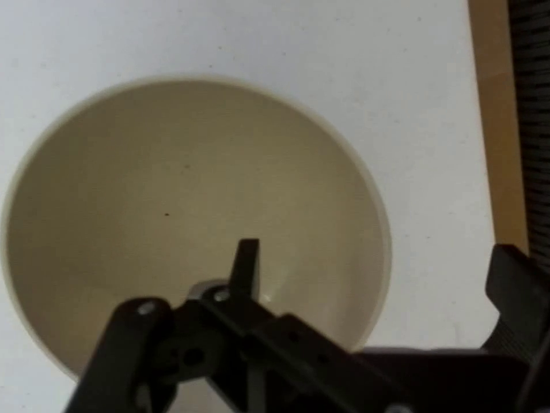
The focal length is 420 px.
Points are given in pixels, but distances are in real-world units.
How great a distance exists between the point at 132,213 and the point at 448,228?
0.573ft

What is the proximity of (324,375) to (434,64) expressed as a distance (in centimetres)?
18.1

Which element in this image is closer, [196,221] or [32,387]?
[196,221]

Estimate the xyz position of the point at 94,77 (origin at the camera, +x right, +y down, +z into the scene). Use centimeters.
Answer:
(-8.8, -6.3, 21.4)

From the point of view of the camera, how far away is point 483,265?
0.248 m

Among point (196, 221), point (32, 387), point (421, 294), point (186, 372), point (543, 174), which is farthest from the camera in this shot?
point (543, 174)

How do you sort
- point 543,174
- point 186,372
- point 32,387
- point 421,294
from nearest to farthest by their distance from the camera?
point 186,372 < point 421,294 < point 32,387 < point 543,174

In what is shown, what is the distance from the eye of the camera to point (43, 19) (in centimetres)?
20.6

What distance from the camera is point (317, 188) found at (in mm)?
222

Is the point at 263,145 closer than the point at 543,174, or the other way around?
the point at 263,145

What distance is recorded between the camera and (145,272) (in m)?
0.234

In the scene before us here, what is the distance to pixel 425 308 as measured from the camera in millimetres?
257

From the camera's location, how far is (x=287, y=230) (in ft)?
0.763

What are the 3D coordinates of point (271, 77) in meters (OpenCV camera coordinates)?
(-0.002, -0.064, 0.212)

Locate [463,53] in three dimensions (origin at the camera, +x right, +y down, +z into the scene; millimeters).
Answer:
(95, -77, 207)

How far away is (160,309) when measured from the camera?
0.109m

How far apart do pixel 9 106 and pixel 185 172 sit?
0.302ft

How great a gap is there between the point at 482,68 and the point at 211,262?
7.72 inches

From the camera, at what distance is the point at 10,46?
21.1 cm

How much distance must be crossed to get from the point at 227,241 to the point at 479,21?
0.630 feet

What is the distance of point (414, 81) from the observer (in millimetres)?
212

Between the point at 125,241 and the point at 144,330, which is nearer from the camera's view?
the point at 144,330

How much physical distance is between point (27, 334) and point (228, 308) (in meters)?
0.212
